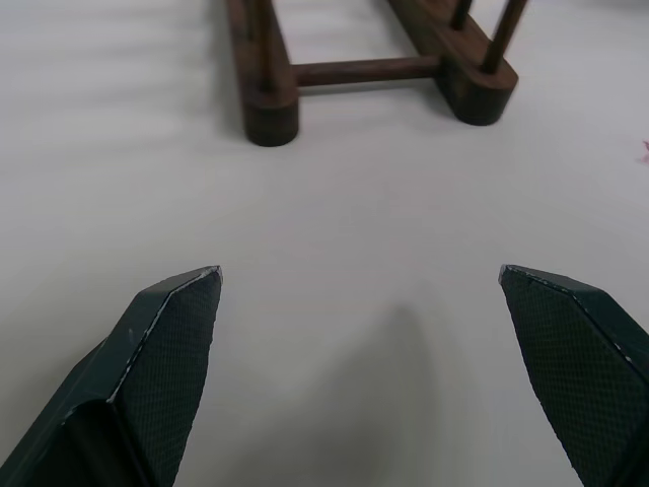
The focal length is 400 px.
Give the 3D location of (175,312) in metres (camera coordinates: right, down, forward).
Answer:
(-0.028, 0.013, 0.076)

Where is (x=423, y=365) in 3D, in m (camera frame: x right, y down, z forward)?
(0.028, 0.033, 0.112)

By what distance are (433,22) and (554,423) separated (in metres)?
0.19

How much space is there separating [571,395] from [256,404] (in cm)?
7.0

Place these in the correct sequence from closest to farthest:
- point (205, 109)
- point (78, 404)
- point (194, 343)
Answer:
1. point (78, 404)
2. point (194, 343)
3. point (205, 109)

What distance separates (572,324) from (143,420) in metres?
0.08

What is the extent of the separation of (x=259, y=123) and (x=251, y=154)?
12mm

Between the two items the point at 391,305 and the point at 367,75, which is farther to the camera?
the point at 367,75

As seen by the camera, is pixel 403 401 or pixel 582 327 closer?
pixel 582 327

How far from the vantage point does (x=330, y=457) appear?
0.319 feet

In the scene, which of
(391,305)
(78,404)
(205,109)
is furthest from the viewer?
(205,109)

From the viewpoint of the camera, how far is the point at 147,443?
6.3 cm

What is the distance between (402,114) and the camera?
0.571 feet

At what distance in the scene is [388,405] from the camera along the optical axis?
10.5 cm

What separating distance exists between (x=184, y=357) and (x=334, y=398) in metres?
0.04

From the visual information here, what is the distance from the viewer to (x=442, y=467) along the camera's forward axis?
9.7 cm

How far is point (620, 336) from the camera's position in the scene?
66 mm

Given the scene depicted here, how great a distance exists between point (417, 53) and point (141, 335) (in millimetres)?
197

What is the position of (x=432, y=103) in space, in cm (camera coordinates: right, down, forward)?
(4.9, -6.4, 18.0)

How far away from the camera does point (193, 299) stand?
0.276 feet

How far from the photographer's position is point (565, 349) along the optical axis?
75mm

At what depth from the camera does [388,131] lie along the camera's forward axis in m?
0.17

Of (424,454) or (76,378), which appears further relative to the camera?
(424,454)
